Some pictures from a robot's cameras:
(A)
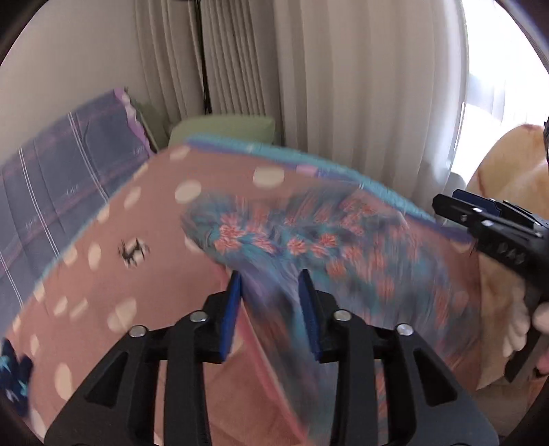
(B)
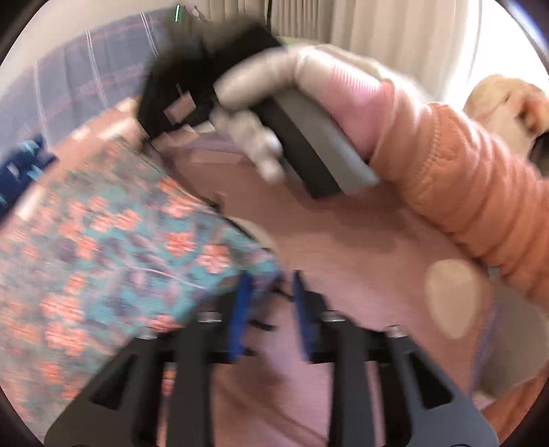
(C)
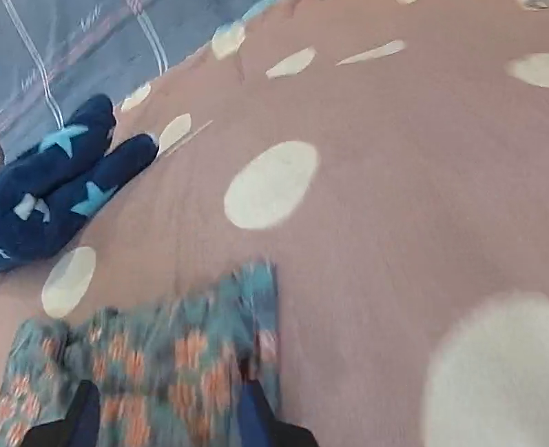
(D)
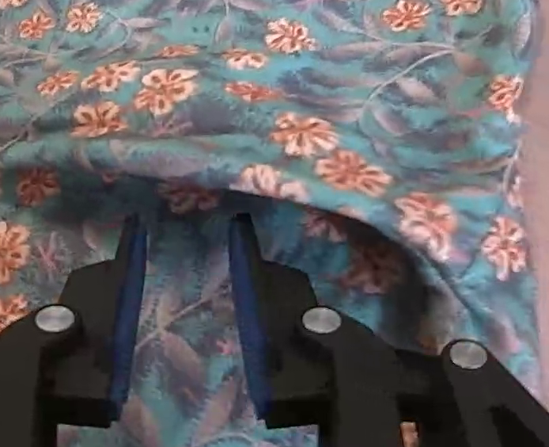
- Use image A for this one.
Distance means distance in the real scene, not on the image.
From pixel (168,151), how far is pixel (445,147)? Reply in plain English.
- About 0.986 m.
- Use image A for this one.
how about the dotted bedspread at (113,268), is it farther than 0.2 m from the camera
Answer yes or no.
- yes
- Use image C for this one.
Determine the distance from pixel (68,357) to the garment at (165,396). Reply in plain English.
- Around 0.109 m.
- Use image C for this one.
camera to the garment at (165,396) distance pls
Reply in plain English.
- The camera is 0.193 m from the garment at (165,396).
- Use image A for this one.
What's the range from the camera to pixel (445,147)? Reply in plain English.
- Pixel (445,147) sits about 0.543 m away.
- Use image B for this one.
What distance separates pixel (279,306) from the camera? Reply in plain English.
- Estimated at 0.109 m.
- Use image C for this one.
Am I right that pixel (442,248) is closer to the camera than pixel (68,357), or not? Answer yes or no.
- yes
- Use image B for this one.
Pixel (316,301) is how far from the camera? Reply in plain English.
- Maybe 0.086 m.
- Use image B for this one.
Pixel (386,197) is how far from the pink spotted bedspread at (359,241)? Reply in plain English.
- ~0.055 m
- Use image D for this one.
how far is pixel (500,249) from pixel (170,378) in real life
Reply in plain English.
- Close to 0.093 m.
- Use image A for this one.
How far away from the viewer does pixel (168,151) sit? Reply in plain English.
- It's roughly 0.610 m from the lens.
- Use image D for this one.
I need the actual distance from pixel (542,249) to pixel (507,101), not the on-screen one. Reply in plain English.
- It's about 0.050 m.
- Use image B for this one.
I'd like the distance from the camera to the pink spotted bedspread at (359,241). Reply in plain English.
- Roughly 0.135 m from the viewpoint.
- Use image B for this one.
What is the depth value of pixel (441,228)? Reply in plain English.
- 0.136 m, roughly.
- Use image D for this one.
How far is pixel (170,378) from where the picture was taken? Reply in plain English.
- It's 0.123 m away.
